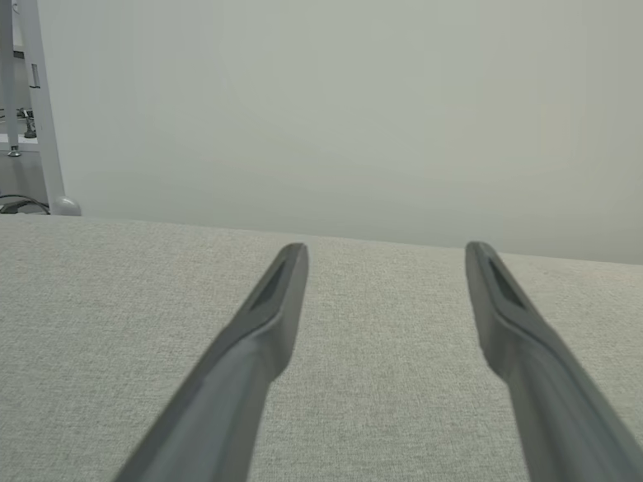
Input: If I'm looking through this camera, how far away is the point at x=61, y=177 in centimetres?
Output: 71.2 centimetres
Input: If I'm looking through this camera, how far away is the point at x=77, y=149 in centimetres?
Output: 68.3 centimetres
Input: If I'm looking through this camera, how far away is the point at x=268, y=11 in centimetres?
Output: 55.9 centimetres
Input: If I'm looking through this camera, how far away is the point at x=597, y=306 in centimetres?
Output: 39.7 centimetres
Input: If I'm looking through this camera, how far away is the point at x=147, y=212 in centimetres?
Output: 73.2 centimetres
